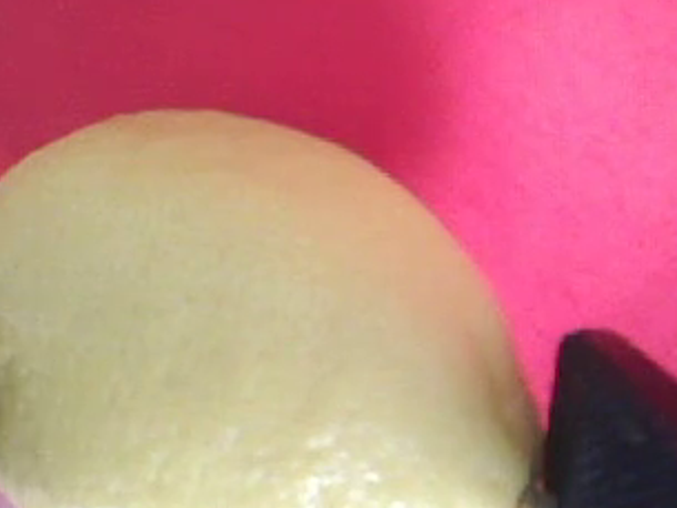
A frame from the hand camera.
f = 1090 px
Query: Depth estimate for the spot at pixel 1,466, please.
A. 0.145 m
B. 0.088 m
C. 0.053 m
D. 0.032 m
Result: B
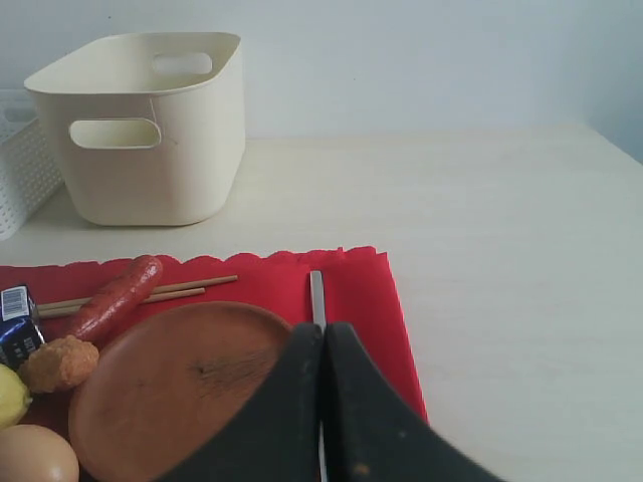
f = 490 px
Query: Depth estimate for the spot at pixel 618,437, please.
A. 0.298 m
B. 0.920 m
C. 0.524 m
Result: A
